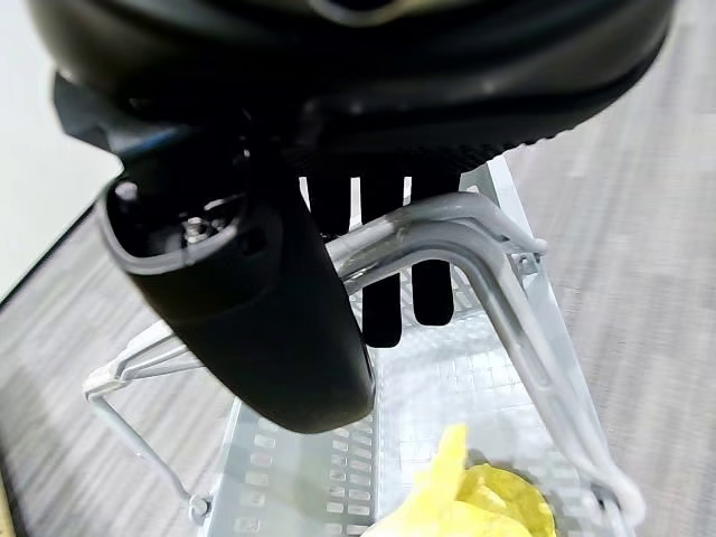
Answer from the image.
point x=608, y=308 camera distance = 60.8cm
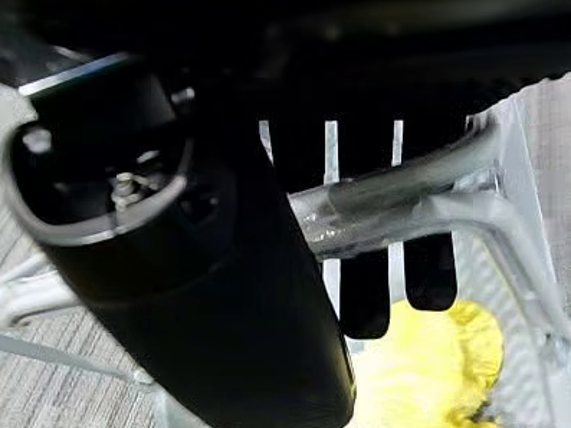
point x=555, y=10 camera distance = 4.7cm
